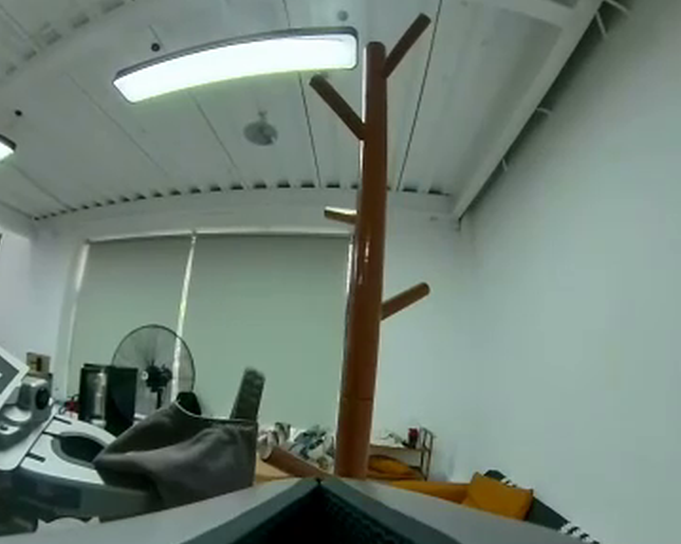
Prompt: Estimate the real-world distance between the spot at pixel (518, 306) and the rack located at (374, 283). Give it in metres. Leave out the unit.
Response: 1.74

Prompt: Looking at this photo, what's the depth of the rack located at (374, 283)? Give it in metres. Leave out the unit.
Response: 0.28

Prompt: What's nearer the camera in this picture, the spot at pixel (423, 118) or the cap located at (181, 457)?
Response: cap located at (181, 457)

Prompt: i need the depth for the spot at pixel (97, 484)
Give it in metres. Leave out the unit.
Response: 0.13

